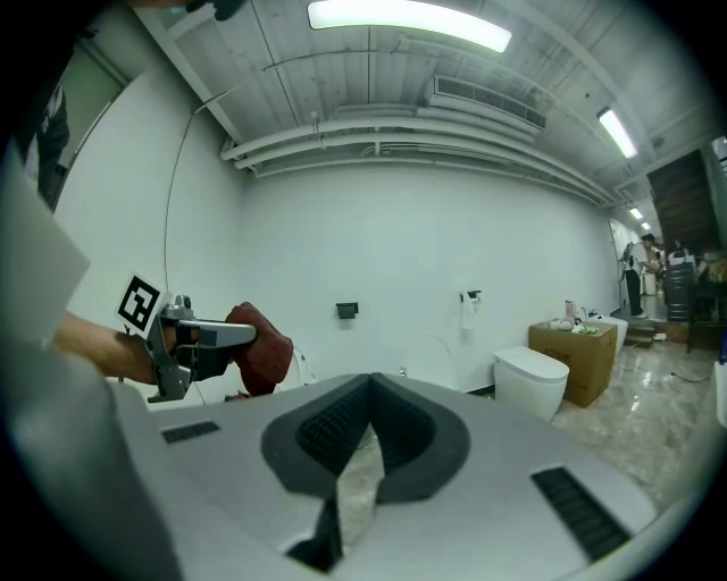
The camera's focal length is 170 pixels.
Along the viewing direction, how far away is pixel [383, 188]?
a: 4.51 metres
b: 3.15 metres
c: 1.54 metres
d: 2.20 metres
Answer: c
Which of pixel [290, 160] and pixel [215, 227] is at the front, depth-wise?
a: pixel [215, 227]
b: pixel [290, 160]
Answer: a
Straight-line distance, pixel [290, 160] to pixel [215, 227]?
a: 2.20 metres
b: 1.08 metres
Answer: b
